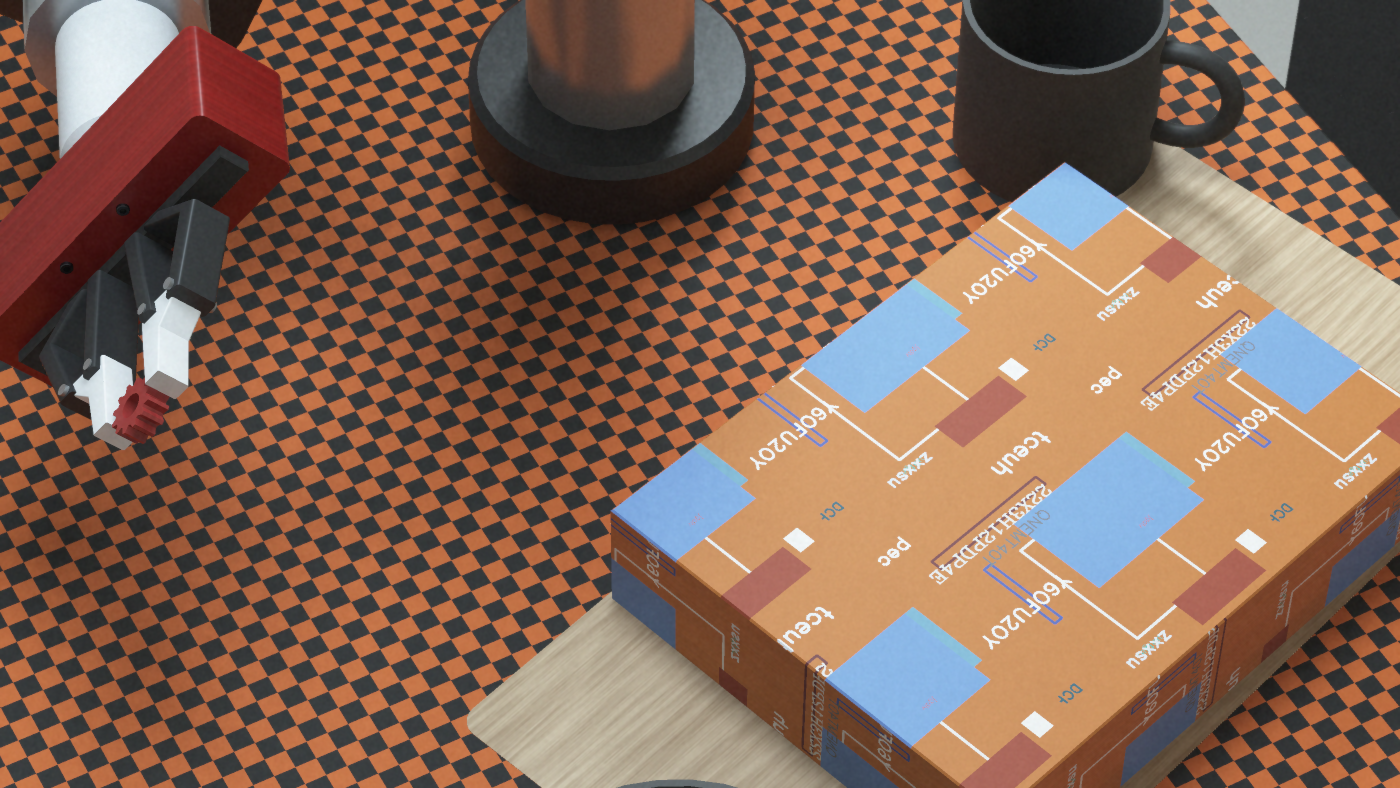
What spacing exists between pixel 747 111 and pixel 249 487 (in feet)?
0.890

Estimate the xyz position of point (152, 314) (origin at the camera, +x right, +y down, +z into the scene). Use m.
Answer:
(-0.193, -0.028, 1.469)

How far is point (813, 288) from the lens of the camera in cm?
173.5

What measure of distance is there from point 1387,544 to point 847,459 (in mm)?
220

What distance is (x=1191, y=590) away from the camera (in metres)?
1.562

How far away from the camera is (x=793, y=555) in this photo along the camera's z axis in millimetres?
1572

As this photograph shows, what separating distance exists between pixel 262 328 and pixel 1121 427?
1.187 ft

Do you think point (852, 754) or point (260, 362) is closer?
point (852, 754)

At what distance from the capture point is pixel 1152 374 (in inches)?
64.22

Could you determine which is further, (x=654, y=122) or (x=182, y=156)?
(x=654, y=122)

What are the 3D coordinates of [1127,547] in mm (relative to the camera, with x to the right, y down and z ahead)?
(162, 58, 1575)

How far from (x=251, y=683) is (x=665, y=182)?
0.290m

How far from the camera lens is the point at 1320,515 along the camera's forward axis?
1.586 metres

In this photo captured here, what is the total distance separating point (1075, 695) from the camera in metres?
1.530

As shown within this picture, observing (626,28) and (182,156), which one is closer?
(182,156)

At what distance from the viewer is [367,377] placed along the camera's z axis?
170.2 cm

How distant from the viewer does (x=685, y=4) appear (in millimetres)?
1717
